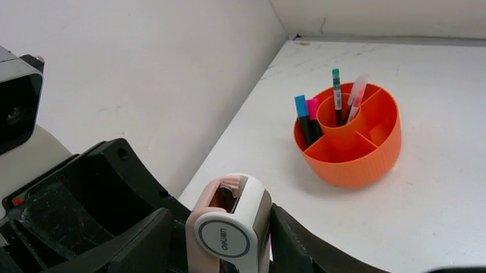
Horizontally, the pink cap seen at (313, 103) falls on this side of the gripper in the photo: right
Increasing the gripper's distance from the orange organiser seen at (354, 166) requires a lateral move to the left.
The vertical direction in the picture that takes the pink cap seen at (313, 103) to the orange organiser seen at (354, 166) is down.
